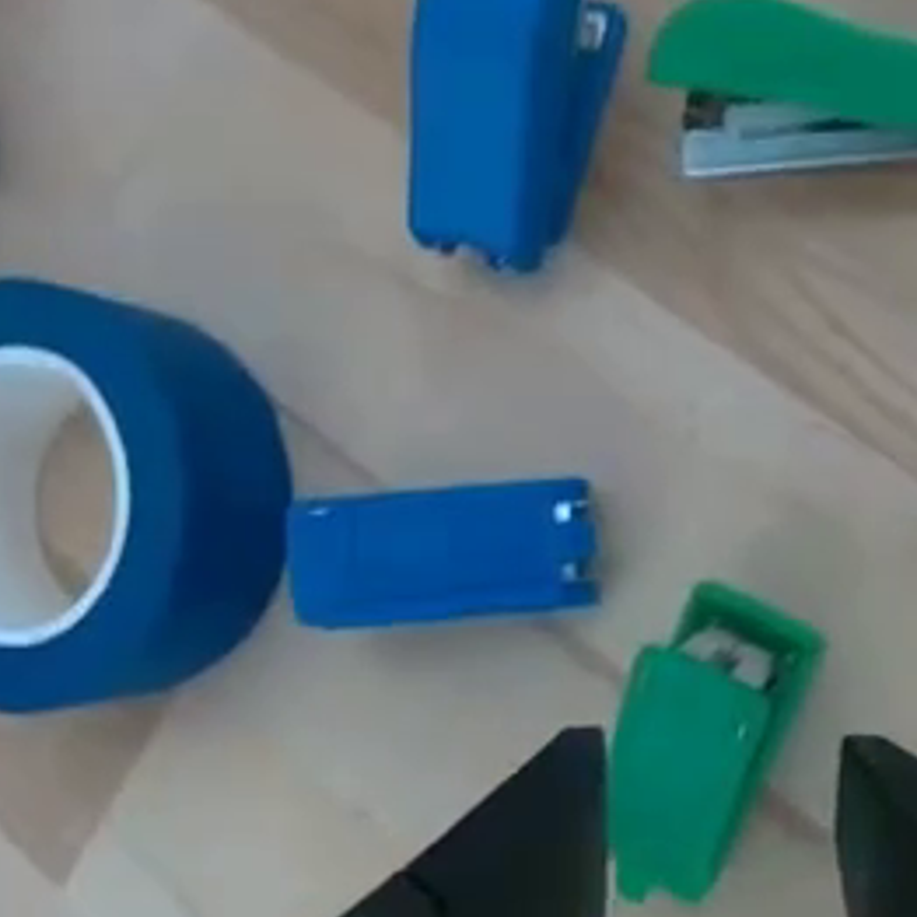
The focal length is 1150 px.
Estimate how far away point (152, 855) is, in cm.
18.5
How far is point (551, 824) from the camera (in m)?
0.084
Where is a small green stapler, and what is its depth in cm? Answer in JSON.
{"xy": [698, 736], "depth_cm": 13.1}
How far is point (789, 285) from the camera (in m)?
0.151
